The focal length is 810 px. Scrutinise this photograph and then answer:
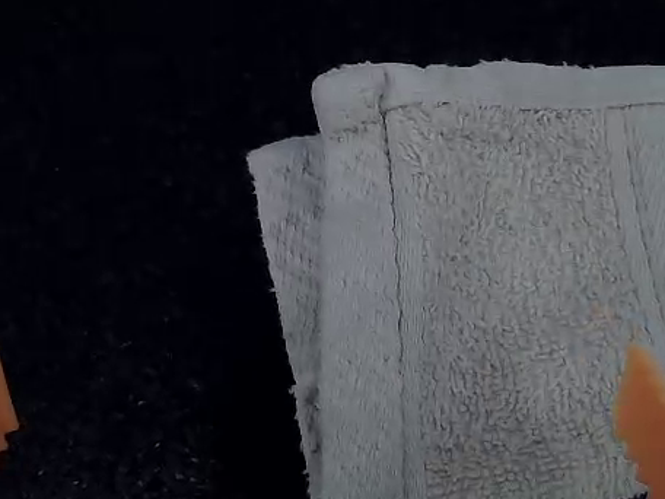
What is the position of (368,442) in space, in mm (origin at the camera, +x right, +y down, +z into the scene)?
(6, 30, 124)

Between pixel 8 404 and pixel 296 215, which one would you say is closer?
pixel 8 404

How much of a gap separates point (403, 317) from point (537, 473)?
37mm

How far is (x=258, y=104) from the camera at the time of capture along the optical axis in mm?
187

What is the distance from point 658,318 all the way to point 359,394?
0.198 ft

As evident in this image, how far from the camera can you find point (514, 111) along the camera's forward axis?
14.4cm

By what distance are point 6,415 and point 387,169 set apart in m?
0.08

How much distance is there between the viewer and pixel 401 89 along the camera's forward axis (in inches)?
5.58

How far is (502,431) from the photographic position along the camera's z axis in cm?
13.1

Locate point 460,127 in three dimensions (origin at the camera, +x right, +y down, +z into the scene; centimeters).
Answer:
(2.3, -2.2, 14.1)

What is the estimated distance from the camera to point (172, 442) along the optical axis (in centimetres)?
17.3

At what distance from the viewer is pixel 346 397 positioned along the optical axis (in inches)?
4.95

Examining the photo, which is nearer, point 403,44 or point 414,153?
point 414,153

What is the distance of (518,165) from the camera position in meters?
0.14

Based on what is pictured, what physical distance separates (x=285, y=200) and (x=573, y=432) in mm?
69

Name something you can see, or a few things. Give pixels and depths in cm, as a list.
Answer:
- towel (514, 292): 14.0 cm

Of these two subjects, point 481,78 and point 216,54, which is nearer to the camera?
point 481,78

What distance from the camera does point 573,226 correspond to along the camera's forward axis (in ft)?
0.47
